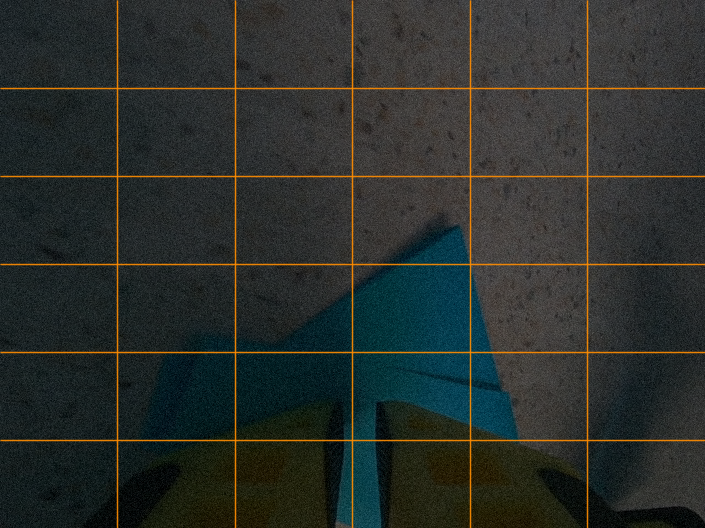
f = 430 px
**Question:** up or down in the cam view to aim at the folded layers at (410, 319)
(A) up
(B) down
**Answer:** A

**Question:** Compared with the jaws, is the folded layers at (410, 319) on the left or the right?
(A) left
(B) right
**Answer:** B

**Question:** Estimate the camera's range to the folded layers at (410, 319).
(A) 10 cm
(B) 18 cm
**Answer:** A

